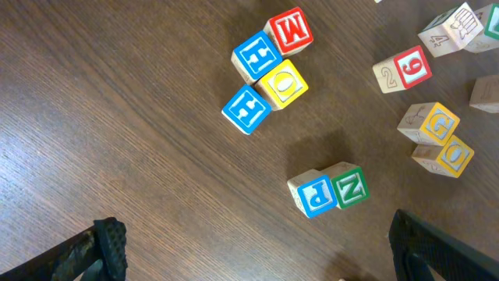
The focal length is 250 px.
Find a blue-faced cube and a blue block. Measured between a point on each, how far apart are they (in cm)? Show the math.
Blue-faced cube: pixel (255, 58), depth ≈ 20.3 cm
Blue block: pixel (317, 197), depth ≈ 21.7 cm
Gap in the image plane ≈ 12.7 cm
Depth gap = 21.7 - 20.3 = 1.4 cm
Total distance = √(gap in the image plane² + depth gap²) = √(12.7² + 1.4²) = 12.8 cm
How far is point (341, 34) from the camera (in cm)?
24.3
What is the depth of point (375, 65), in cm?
24.6
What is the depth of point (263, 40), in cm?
20.3
